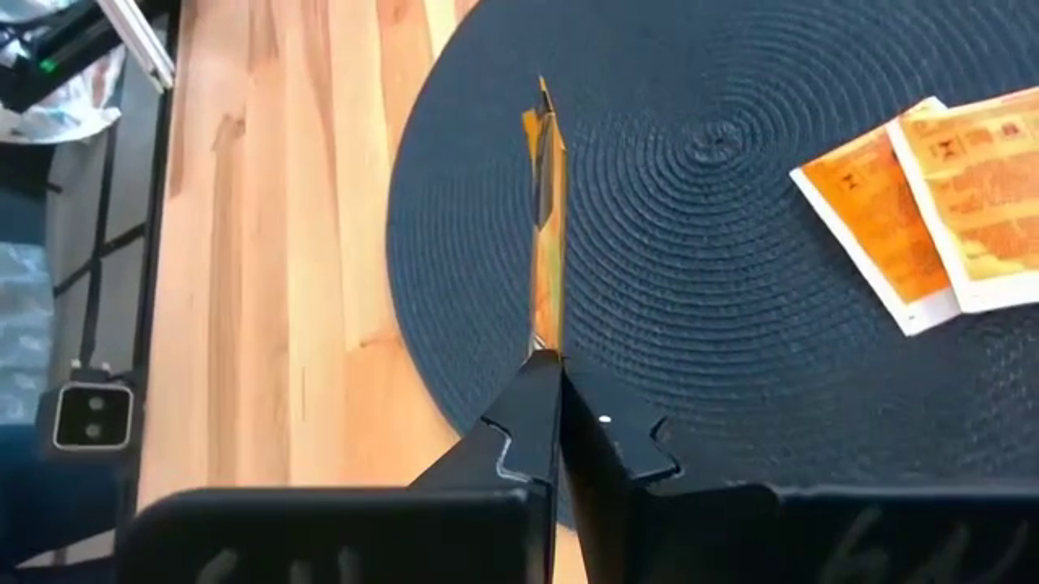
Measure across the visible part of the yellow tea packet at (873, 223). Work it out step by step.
Physical size ≈ 8.1 cm
Edges: (836, 150), (926, 328)
Apparent size = √((926 − 836)² + (328 − 150)²) = 199 px
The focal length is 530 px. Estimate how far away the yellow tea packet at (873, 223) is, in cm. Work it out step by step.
Distance = focal length × physical size / apparent size = 530 × 8.1 / 199 = 21.6 cm
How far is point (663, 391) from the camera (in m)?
0.230
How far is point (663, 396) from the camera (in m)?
0.230
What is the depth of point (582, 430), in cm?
8.5
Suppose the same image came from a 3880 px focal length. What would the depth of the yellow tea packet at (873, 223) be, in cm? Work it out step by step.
Distance = focal length × physical size / apparent size = 3880 × 8.1 / 199 = 157.9 cm
